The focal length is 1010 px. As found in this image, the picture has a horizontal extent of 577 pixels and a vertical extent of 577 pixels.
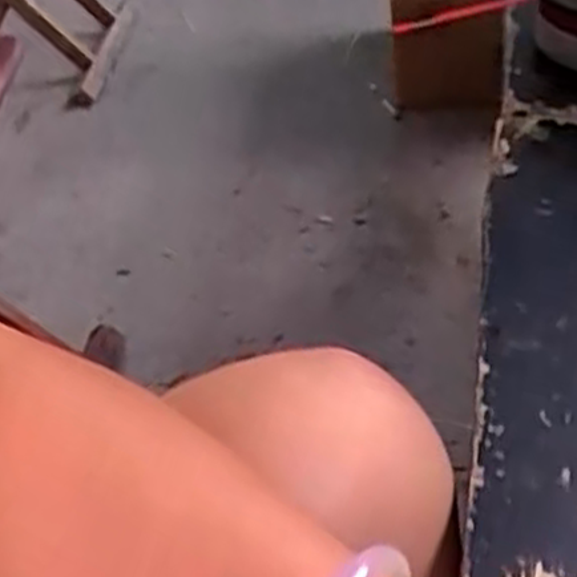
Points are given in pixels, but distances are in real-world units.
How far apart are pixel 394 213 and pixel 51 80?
2.210 ft

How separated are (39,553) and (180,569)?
49mm

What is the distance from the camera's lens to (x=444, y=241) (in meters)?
1.37

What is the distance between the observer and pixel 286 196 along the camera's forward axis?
4.959 ft

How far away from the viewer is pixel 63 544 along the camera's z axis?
0.30 m

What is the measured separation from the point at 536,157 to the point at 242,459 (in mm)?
295

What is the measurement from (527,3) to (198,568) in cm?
43.6

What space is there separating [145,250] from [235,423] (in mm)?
1079

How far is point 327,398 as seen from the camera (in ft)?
1.20

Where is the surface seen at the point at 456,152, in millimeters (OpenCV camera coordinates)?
(241, -195, 1436)

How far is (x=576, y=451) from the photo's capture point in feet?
1.29

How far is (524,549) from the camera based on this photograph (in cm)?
36.2

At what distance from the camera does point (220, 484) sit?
307mm

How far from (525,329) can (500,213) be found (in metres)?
0.08

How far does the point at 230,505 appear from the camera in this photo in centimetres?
29.9

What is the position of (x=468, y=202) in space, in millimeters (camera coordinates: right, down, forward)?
(244, -116, 1355)

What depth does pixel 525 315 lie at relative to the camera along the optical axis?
1.478 ft

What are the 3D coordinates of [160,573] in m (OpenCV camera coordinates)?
(-0.035, 0.079, 0.285)
